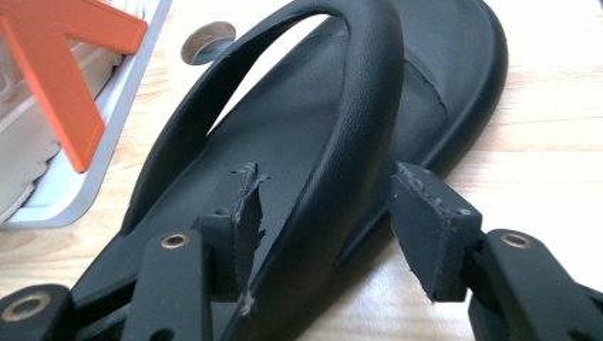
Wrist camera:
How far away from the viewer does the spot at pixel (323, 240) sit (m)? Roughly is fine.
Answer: I'd say 0.09 m.
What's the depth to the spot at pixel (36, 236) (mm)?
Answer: Estimated at 200 mm.
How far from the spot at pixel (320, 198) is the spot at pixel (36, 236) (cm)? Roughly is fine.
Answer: Best guess: 22 cm.
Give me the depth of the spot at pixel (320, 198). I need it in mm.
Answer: Depth: 82 mm.
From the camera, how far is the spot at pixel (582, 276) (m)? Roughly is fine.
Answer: Estimated at 0.12 m.
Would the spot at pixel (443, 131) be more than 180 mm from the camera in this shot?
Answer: No.
